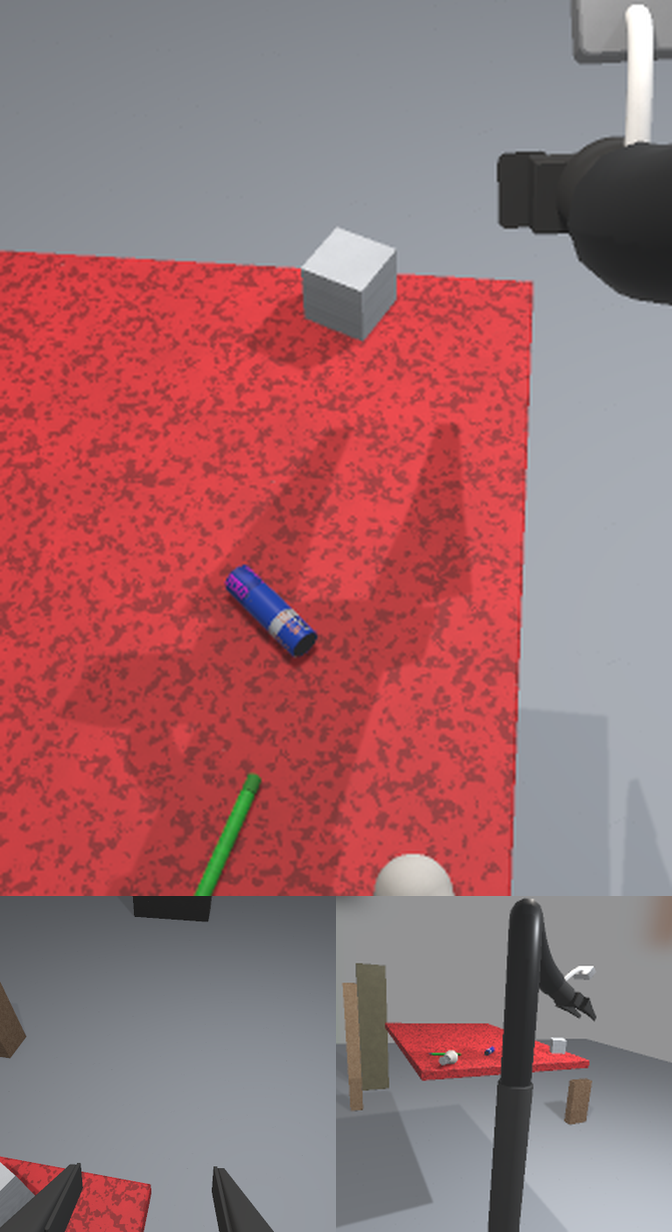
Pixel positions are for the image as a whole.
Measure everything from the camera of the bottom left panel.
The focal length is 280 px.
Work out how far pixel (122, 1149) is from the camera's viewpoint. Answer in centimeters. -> About 123.7 cm.
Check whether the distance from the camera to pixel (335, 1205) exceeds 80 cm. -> Yes.
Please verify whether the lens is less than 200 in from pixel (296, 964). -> Yes.
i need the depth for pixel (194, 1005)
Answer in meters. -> About 1.944 m.
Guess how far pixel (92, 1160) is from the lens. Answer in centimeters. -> About 120.1 cm.
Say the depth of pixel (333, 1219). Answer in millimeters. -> About 1064 mm.
